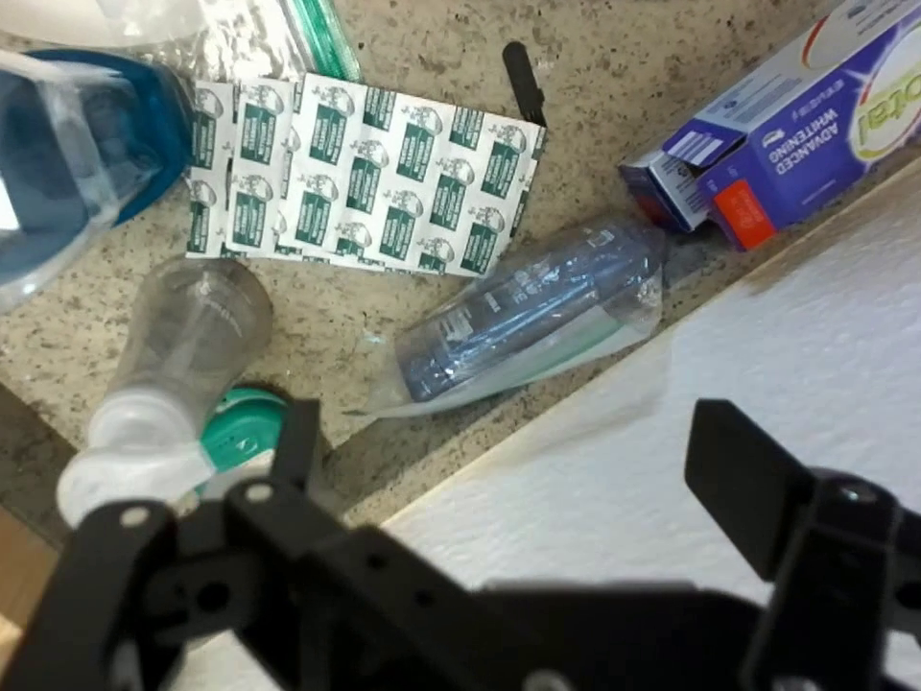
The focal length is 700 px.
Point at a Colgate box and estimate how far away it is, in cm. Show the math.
Position in the image: (869, 78)
Edge pixels: (774, 55), (862, 176)
Apparent span = sqrt((862 - 774)^2 + (176 - 55)^2) = 150 px
True span ≈ 6.8 cm
Distance = focal length * true span / apparent span = 700 * 6.8 / 150 = 31.7 cm
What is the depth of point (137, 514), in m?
0.108
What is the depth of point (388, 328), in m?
0.428
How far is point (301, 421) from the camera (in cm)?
14.3
